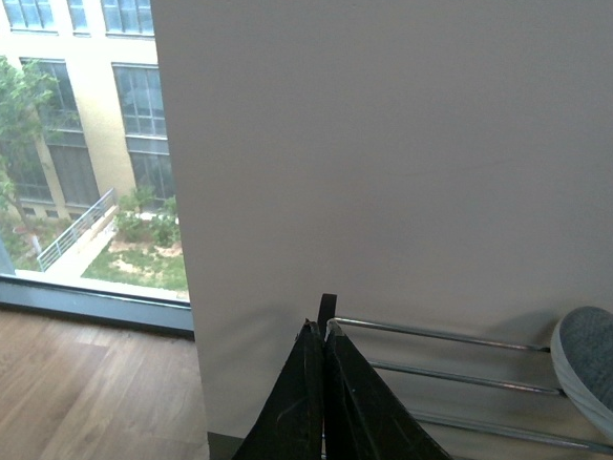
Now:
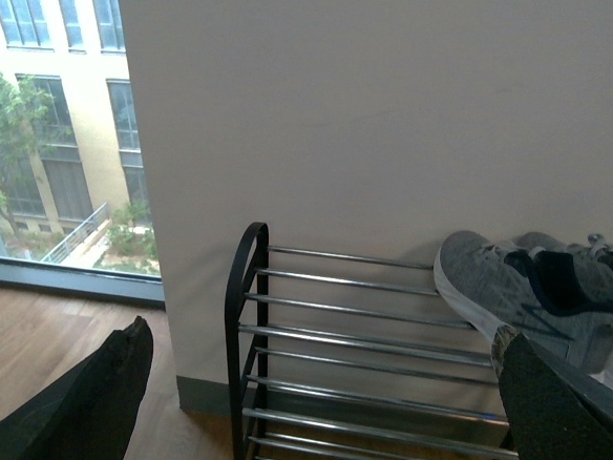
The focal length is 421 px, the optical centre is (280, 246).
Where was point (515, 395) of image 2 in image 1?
on the gripper
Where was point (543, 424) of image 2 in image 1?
on the gripper
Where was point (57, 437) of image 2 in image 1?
on the gripper
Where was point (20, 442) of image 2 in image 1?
on the gripper
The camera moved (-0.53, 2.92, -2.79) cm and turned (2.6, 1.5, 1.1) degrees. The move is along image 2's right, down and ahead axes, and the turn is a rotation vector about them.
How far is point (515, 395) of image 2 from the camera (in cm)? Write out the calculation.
In image 1: it moves with the camera, so can't triangulate
Depth: about 8.9 cm
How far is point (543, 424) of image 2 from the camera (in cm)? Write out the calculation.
In image 1: it moves with the camera, so can't triangulate
Depth: about 8.0 cm
